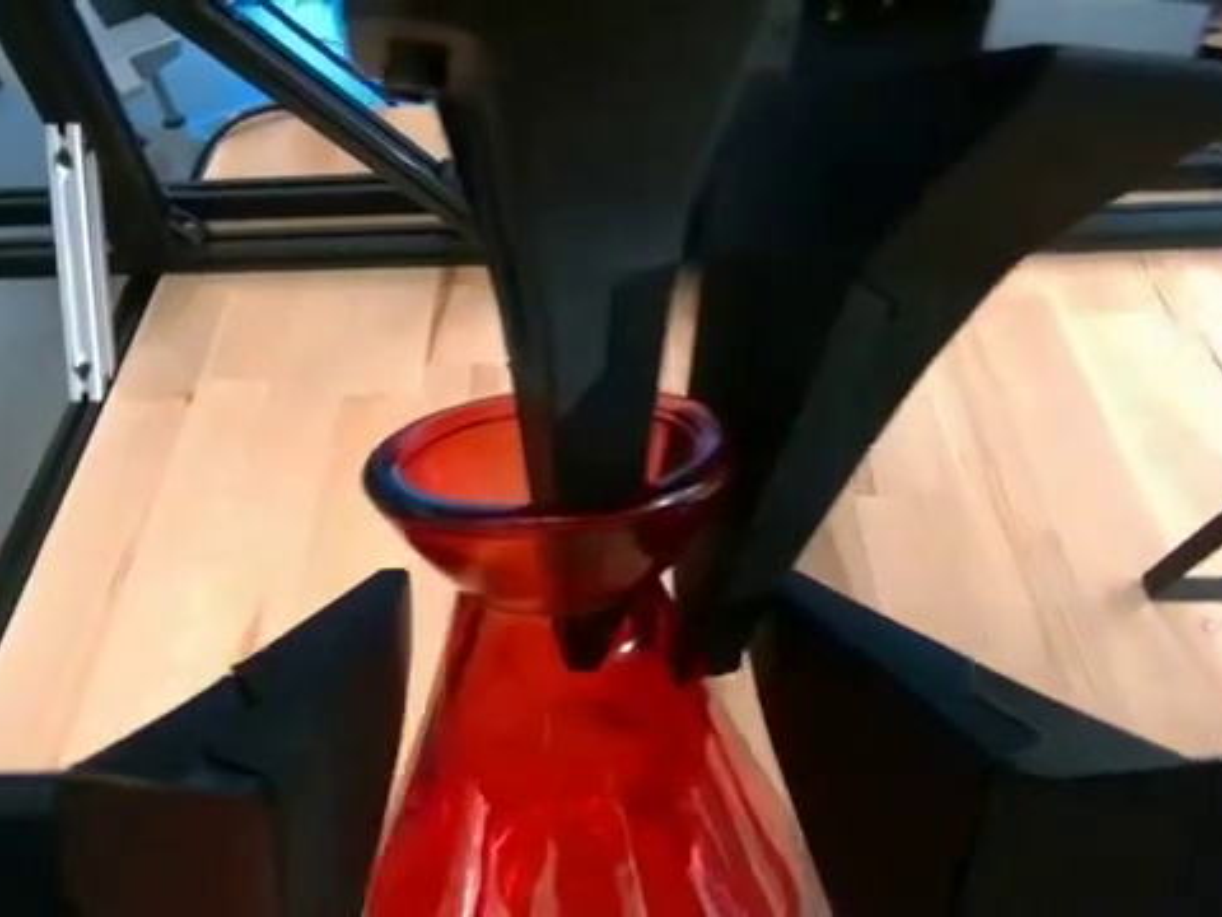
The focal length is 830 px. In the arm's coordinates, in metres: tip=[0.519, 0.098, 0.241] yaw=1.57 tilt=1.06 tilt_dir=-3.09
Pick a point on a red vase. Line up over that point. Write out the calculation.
Red vase: pixel (591, 803)
Going straight down, the gripper lands at: (582, 599)
Error right in the image ~ 0.000 m
Error up in the image ~ -0.024 m
Image right, in the arm's axes = (cos(yaw), sin(yaw)) = (cos(1.57), sin(1.57)) = (0.001, 1.000)
Image up, in the arm's axes = (-sin(yaw), cos(yaw)) = (-1.000, 0.001)
Move = error right * image right + error up * image up = 0.000 * (0.001, 1.000) + (-0.024) * (-1.000, 0.001) = (0.024, 0.000) m
New position = tip + move = (0.519, 0.098) + (0.024, 0.000) = (0.543, 0.098) m
Length of the move = sqrt(0.024**2 + 0.000**2) = 0.024 m
Already lined up (within 0.02 m)? 0.024 >= 0.02, so no
